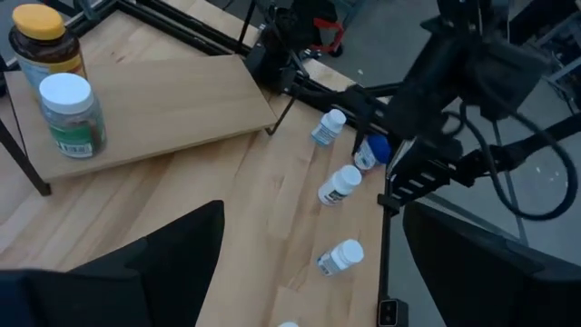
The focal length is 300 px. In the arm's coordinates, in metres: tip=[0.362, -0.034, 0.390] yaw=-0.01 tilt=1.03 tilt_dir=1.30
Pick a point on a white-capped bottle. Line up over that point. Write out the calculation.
White-capped bottle: pixel (346, 254)
Spot straight below the gripper: below the picture
Offset right in the picture ≈ 0.217 m
Offset up in the picture ≈ 0.115 m
Picture right, in the arm's axes = (cos(yaw), sin(yaw)) = (cos(-0.01), sin(-0.01)) = (1.000, -0.010)
Picture up, in the arm's axes = (-sin(yaw), cos(yaw)) = (0.010, 1.000)
Move = offset right × picture right + offset up × picture up = 0.217 × (1.000, -0.010) + 0.115 × (0.010, 1.000) = (0.218, 0.113) m
New position = tip + move = (0.362, -0.034) + (0.218, 0.113) = (0.580, 0.079) m
Distance to move = √(0.218² + 0.113²) = 0.246 m
Lined up before moving (within 0.02 m)? 0.246 ≥ 0.02, so no
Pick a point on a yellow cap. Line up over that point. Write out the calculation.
Yellow cap: pixel (39, 22)
Spot straight below the gripper: below the picture
Offset right in the picture ≈ -0.258 m
Offset up in the picture ≈ 0.299 m
Picture right, in the arm's axes = (cos(yaw), sin(yaw)) = (cos(-0.01), sin(-0.01)) = (1.000, -0.010)
Picture up, in the arm's axes = (-sin(yaw), cos(yaw)) = (0.010, 1.000)
Move = offset right × picture right + offset up × picture up = -0.258 × (1.000, -0.010) + 0.299 × (0.010, 1.000) = (-0.255, 0.302) m
New position = tip + move = (0.362, -0.034) + (-0.255, 0.302) = (0.107, 0.268) m
Distance to move = √((-0.255)² + 0.302²) = 0.395 m
Lined up before moving (within 0.02 m)? 0.395 ≥ 0.02, so no
